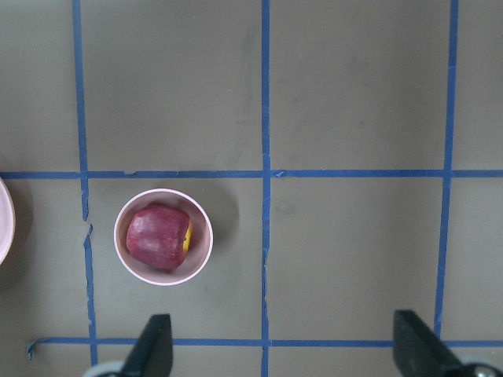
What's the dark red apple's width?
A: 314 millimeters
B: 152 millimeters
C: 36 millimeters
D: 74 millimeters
D: 74 millimeters
